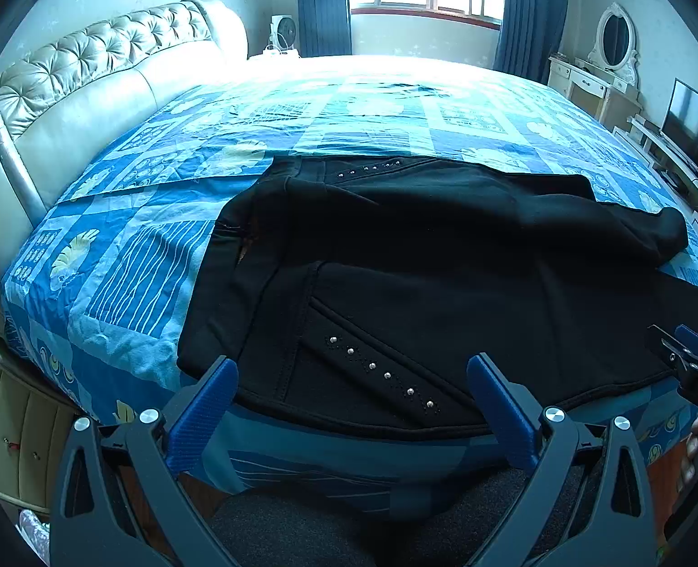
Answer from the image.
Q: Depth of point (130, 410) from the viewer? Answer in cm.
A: Its depth is about 19.4 cm.
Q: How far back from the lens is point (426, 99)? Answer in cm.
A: 56.5 cm.
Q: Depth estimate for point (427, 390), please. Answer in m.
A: Point (427, 390) sits about 0.167 m away.
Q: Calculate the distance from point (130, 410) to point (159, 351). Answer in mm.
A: About 88 mm.
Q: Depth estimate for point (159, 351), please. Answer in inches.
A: About 7.9 in.
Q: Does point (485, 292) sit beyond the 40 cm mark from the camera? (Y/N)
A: N
